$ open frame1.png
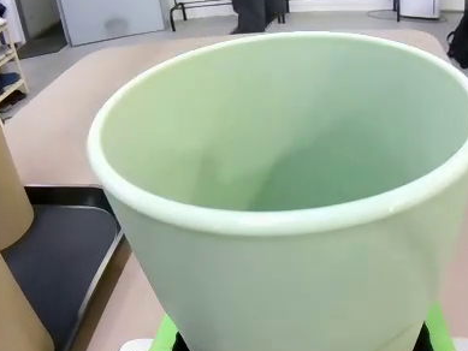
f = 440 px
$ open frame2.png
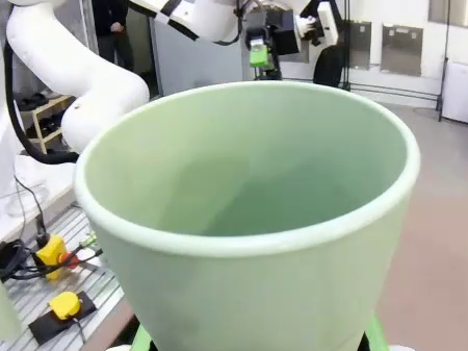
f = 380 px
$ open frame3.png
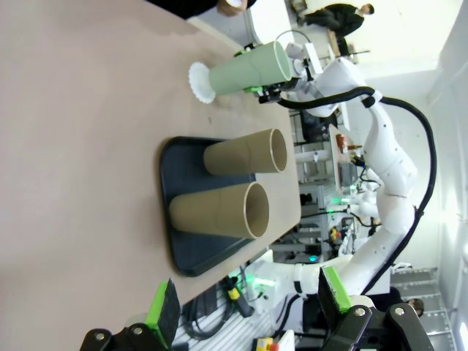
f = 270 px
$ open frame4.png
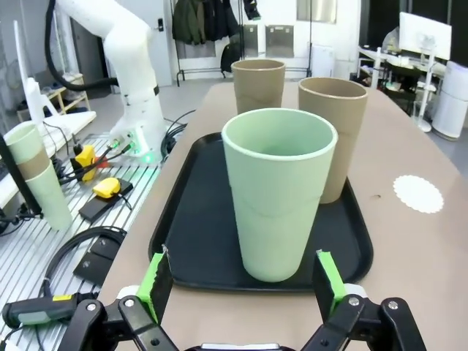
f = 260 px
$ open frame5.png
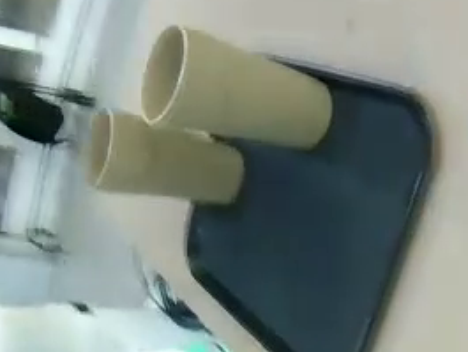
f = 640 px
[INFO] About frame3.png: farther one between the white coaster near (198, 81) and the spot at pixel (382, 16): spot at pixel (382, 16)
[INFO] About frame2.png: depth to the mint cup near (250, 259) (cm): 5.8
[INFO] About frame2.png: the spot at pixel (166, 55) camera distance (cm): 421.7
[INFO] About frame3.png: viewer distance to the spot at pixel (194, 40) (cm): 55.6
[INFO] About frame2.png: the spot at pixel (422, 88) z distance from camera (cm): 356.2
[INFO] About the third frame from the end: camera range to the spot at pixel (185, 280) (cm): 46.8
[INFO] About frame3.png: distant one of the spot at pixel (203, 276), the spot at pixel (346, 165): spot at pixel (346, 165)
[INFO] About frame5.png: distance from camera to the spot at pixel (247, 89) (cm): 53.1
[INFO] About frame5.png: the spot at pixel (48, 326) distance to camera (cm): 90.8
